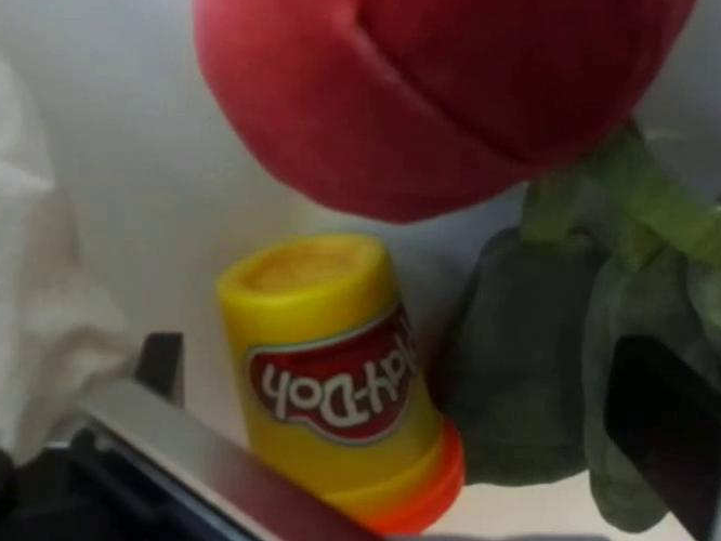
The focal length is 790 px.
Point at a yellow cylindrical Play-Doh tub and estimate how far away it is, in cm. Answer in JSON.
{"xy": [324, 366], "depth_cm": 15.5}
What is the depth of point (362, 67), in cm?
10.4
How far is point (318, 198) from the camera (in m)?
0.130
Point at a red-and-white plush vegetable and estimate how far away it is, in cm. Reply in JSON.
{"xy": [450, 20], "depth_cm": 10.1}
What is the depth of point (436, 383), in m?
0.195
